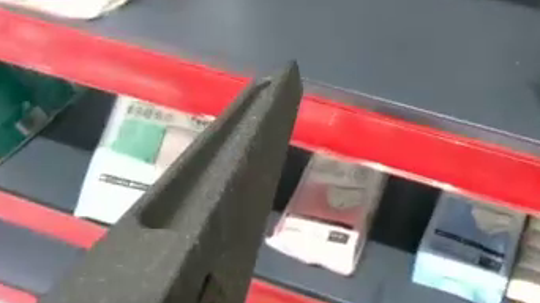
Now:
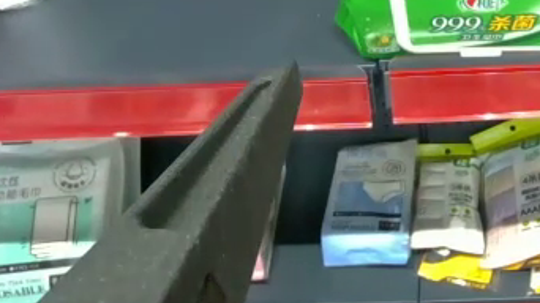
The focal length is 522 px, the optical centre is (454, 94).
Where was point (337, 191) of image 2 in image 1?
[444, 206]
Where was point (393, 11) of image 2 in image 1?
out of view
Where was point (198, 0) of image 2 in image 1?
[387, 4]
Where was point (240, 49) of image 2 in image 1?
[427, 83]
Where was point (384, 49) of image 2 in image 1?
out of view
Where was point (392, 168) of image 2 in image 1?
hidden
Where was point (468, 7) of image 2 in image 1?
out of view
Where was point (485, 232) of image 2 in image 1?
out of view
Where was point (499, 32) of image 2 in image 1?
out of view
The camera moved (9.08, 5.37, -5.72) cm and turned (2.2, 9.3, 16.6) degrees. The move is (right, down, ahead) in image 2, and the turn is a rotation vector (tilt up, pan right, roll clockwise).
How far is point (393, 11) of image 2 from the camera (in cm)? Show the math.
In image 1: out of view, so can't triangulate
Depth ≈ 33.0 cm
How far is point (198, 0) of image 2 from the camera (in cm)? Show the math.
In image 1: (387, 4)
Lens distortion: small
Corrected for the turn = (387, 4) rotated by (-2.2, -9.3, -16.6) degrees = (279, 57)
Shift in x = 279 − 198 = 81 px
Pixels from centre = 279 − 454 = -175 px
Depth = (focal length × move right − pixels from centre × move ahead) / shift = (522 × 9.08 − (-175) × (-5.72)) / 81 = (4739.76 − 1001) / 81 = 3738.76 / 81 = 46.2 cm
